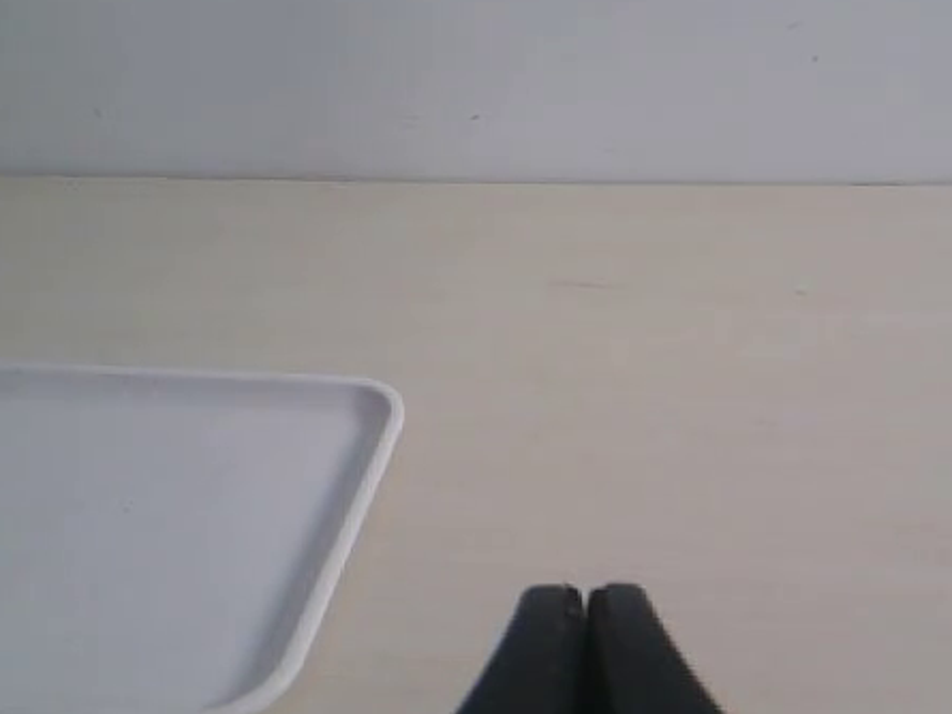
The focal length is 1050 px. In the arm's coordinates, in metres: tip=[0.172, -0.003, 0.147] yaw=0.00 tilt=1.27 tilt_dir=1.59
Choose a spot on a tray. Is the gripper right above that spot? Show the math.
Tray: pixel (105, 544)
Spot straight below the gripper: below the picture
Error right in the picture: about -0.179 m
Error up in the picture: about 0.199 m
Picture right, in the arm's axes = (cos(yaw), sin(yaw)) = (cos(0.00), sin(0.00)) = (1.000, 0.000)
Picture up, in the arm's axes = (-sin(yaw), cos(yaw)) = (0.000, 1.000)
Move = error right * picture right + error up * picture up = -0.179 * (1.000, 0.000) + 0.199 * (0.000, 1.000) = (-0.179, 0.199) m
Goal = tip + move = (0.172, -0.003) + (-0.179, 0.199) = (-0.007, 0.196) m
Length of the move = sqrt((-0.179)^2 + 0.199^2) = 0.268 m
Lined up (within 0.02 m)? 0.268 >= 0.02, so no
